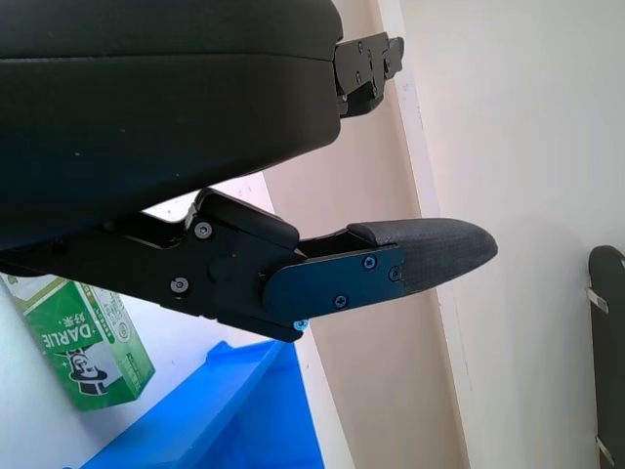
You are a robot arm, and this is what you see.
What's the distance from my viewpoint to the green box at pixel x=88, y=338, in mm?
195 mm
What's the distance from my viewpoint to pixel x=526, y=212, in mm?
675 mm
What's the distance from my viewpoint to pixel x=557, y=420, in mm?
824 mm
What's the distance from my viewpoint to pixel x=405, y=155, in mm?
584 mm
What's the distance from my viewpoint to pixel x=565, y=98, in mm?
609 mm
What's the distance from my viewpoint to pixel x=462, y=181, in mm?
664 mm
